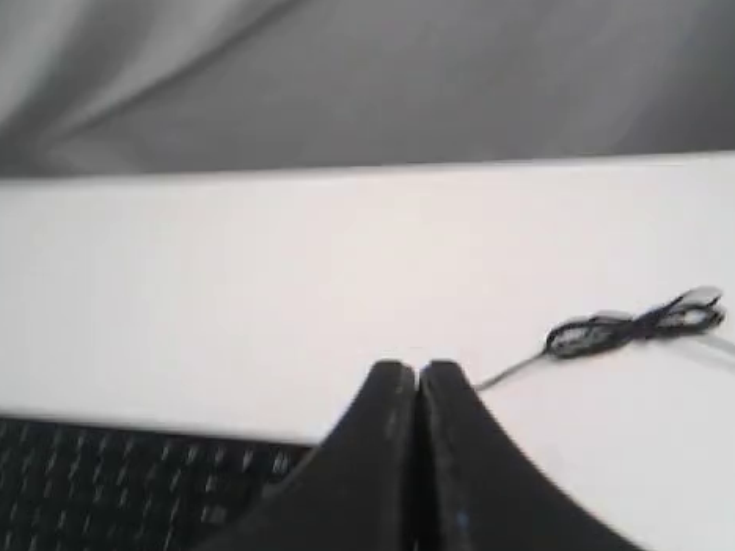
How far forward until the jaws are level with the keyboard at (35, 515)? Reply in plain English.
Along the tool axis, the keyboard sits beyond the tool tip by 28.9 cm.
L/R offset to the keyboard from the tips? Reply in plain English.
The lateral offset of the keyboard from the gripper fingertips is 22.4 cm to the left.
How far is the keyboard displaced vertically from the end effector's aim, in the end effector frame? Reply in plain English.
In the tool frame, the up-or-down offset from the tool line to the keyboard is 25.1 cm down.
